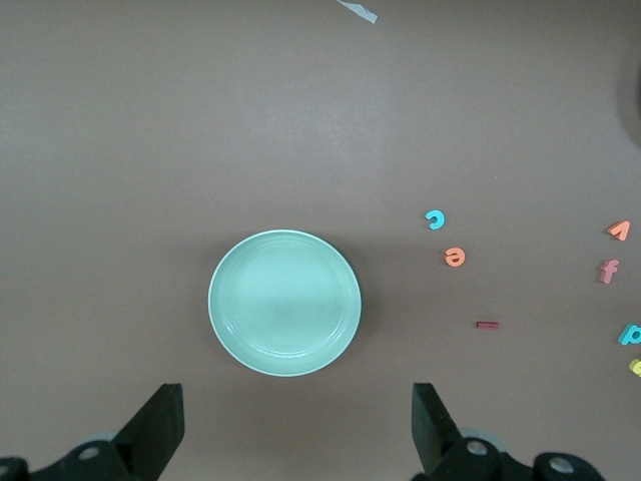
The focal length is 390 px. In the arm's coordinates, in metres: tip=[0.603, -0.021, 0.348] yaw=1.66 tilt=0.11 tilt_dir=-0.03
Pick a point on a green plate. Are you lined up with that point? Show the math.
Green plate: pixel (283, 290)
Spot straight below the gripper: (318, 243)
Gap right in the picture ≈ -0.049 m
Gap up in the picture ≈ -0.066 m
Picture right, in the arm's axes = (cos(yaw), sin(yaw)) = (cos(1.66), sin(1.66)) = (-0.089, 0.996)
Picture up, in the arm's axes = (-sin(yaw), cos(yaw)) = (-0.996, -0.089)
Move = gap right × picture right + gap up × picture up = -0.049 × (-0.089, 0.996) + (-0.066) × (-0.996, -0.089) = (0.070, -0.043) m
New position = tip + move = (0.603, -0.021) + (0.070, -0.043) = (0.673, -0.064) m
Distance to move = √(0.070² + (-0.043)²) = 0.082 m
Lined up (within 0.02 m)? 0.082 ≥ 0.02, so no
